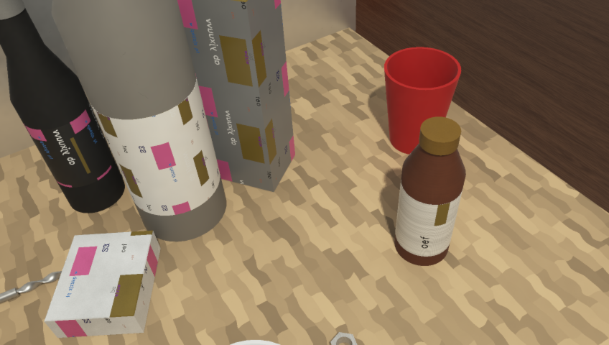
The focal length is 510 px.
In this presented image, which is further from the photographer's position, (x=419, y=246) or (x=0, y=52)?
(x=0, y=52)

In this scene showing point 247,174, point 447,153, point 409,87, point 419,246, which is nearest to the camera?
point 447,153

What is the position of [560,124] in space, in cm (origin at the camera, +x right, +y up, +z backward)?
(92.5, 17.3, -185.6)

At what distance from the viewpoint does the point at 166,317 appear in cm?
44.9

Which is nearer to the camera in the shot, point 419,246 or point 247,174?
point 419,246

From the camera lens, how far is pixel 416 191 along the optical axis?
0.409 m

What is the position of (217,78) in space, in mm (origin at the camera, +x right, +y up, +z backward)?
(-78, 84, -462)

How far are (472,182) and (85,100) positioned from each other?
393 millimetres

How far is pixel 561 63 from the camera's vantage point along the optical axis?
212.1 cm

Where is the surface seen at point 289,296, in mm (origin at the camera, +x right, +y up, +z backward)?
(-13, -110, -457)

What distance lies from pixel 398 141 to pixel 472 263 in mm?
161

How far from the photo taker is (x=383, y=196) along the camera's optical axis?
0.534 m

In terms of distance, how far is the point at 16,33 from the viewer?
411 millimetres

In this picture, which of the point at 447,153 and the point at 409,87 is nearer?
the point at 447,153

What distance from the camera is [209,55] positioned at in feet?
1.463

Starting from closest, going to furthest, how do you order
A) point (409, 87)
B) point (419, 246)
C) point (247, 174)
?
point (419, 246), point (409, 87), point (247, 174)

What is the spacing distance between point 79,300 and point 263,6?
0.951 feet

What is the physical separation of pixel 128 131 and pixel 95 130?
109mm

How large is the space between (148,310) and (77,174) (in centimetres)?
15.4

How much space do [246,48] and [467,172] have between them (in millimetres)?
276

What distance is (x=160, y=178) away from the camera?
445 mm

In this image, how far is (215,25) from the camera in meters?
0.421

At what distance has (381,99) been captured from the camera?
0.649 meters
